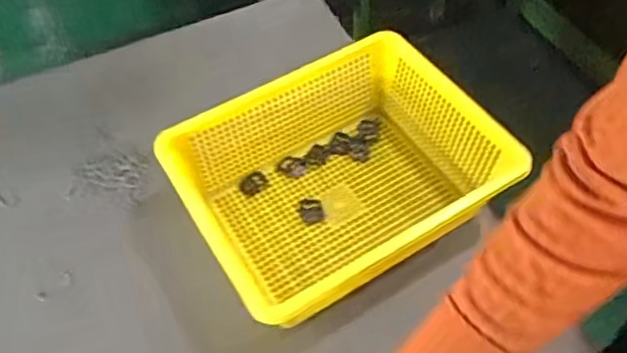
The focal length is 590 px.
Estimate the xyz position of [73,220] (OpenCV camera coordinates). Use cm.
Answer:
(-26.7, 4.9, 65.6)

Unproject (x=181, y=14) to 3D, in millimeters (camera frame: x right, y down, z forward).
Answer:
(-432, -529, 1935)

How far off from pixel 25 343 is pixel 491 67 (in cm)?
185.6

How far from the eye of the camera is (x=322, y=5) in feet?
2.997

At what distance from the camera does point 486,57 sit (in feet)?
6.822

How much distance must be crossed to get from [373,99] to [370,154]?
0.073m

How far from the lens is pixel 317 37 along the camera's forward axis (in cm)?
89.5

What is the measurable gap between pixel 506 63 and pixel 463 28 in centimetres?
24.8

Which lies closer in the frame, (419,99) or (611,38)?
(419,99)

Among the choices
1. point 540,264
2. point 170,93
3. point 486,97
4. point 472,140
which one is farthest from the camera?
point 486,97

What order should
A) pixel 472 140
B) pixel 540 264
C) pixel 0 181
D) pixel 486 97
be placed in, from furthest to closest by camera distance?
pixel 486 97 → pixel 0 181 → pixel 472 140 → pixel 540 264

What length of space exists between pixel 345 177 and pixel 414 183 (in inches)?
3.14

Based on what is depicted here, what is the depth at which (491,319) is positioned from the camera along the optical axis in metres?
0.377

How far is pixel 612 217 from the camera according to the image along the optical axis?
1.156ft

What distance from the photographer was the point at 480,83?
6.946 feet

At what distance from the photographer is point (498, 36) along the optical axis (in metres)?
2.048

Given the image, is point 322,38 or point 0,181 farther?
point 322,38

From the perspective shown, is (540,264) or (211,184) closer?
(540,264)

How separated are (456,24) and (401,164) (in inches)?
55.39

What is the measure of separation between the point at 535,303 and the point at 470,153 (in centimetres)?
28.7

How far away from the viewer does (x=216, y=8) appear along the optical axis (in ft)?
6.502

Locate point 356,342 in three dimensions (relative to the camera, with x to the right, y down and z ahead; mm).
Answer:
(41, 158, 562)

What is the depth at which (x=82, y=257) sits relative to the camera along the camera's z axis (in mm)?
636
